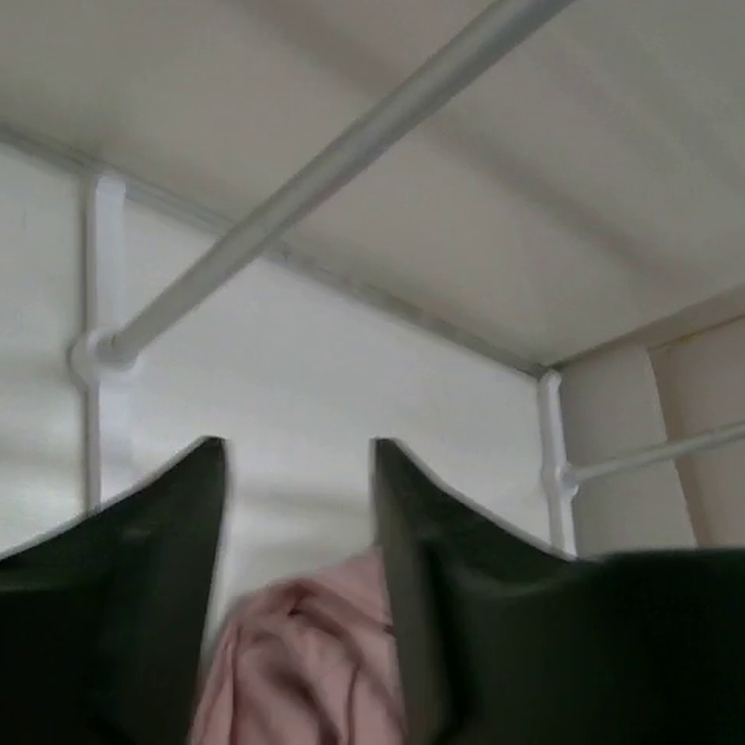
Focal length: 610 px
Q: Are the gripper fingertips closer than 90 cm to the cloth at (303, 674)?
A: Yes
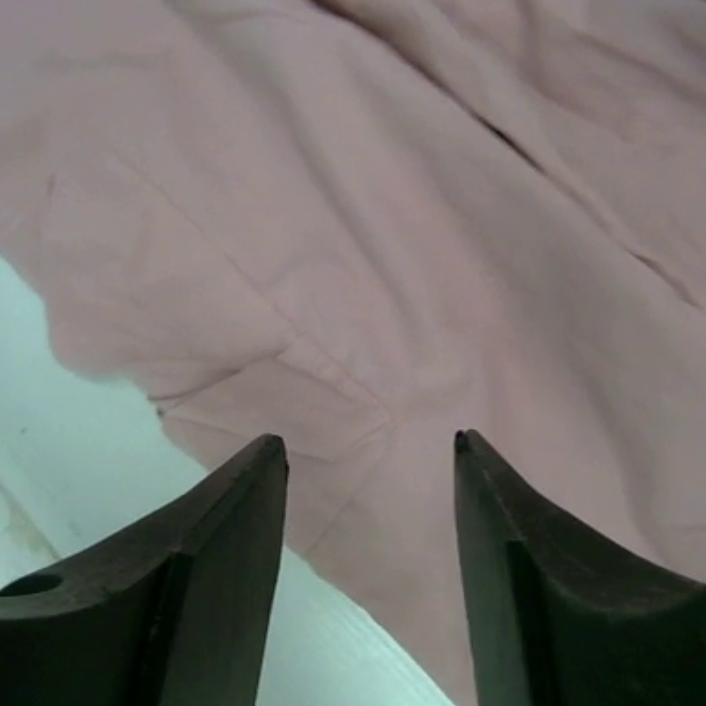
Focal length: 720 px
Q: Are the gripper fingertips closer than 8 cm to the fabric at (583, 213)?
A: No
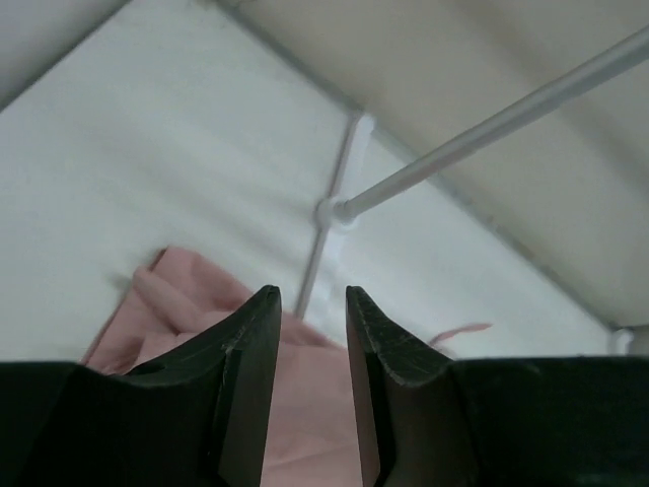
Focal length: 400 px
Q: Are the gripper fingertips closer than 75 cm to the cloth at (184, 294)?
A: Yes
